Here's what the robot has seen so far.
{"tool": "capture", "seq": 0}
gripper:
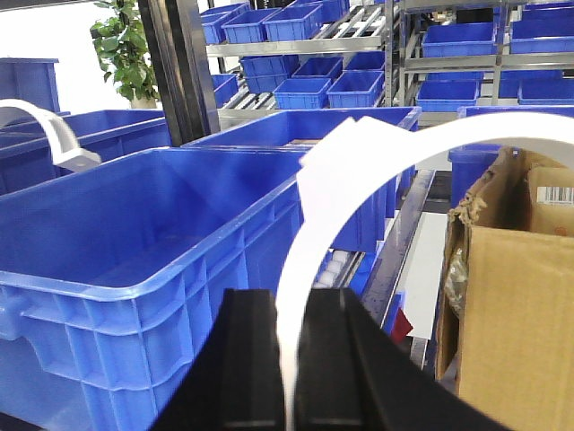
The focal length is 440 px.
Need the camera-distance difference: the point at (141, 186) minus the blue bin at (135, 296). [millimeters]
398 millimeters
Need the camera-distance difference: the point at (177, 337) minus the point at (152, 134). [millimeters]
-631 millimeters
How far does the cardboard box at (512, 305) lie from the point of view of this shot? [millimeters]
296 millimeters
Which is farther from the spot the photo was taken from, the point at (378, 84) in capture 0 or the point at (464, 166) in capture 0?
The point at (378, 84) in capture 0
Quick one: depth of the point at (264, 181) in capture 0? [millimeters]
647 millimeters
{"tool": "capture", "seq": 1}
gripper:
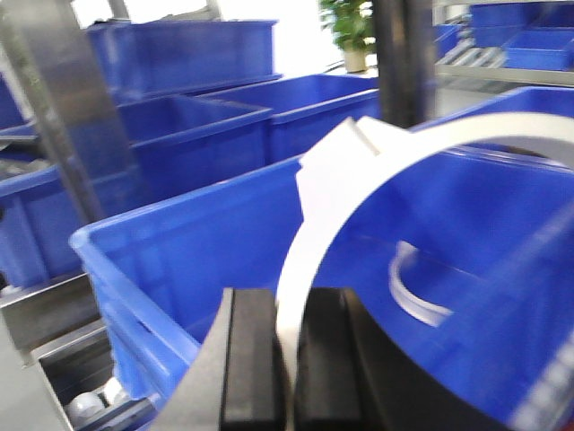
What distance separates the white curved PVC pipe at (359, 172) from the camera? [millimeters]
119 millimeters
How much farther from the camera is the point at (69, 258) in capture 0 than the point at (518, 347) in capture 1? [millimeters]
207 millimeters
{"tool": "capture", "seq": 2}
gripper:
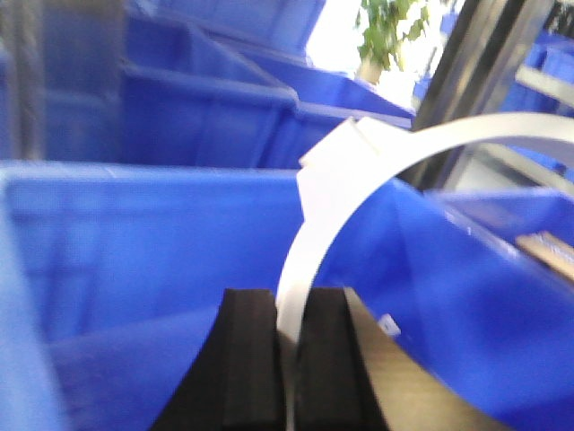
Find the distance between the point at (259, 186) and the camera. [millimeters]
388 millimeters
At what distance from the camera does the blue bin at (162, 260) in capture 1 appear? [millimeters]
483 millimeters
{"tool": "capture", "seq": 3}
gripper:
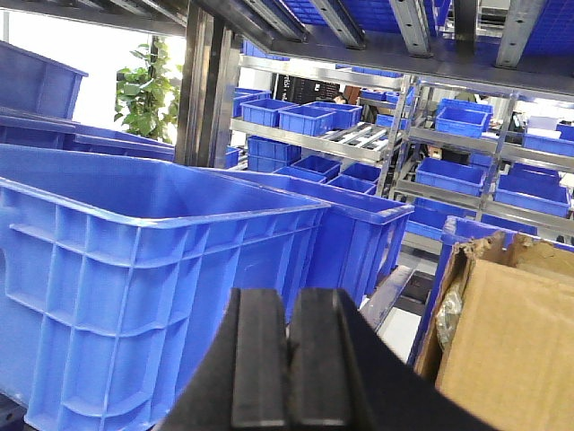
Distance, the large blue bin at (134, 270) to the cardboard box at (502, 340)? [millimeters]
243 millimeters
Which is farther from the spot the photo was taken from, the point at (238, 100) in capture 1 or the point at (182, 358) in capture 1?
The point at (238, 100) in capture 1
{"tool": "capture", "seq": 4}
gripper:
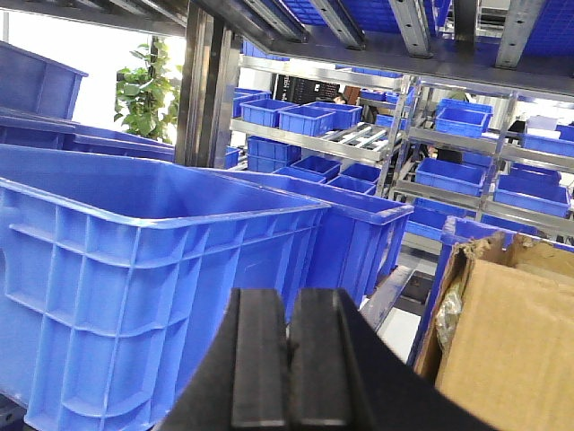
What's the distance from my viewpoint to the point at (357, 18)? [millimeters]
852 millimeters
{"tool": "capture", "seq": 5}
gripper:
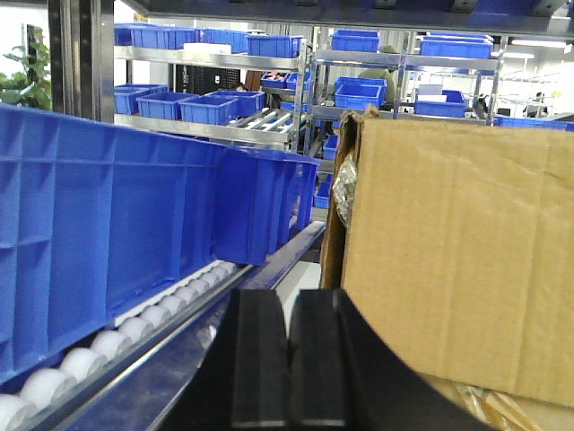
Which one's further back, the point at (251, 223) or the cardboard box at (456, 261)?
The point at (251, 223)
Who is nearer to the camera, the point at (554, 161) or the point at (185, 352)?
The point at (554, 161)
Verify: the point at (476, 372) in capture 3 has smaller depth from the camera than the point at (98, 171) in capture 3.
Yes
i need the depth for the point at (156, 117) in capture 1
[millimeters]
1085 millimeters
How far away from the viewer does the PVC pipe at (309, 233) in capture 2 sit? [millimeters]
112 millimeters
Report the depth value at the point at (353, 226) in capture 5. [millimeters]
285 millimeters
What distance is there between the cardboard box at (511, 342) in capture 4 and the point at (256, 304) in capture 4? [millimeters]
250 millimeters
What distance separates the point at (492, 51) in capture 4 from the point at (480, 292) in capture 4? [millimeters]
684 millimeters
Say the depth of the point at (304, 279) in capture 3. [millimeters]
620 millimeters
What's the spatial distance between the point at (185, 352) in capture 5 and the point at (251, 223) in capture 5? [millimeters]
329 millimeters
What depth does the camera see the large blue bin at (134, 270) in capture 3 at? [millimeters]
286 millimeters
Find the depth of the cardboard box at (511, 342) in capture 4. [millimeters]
293 millimeters
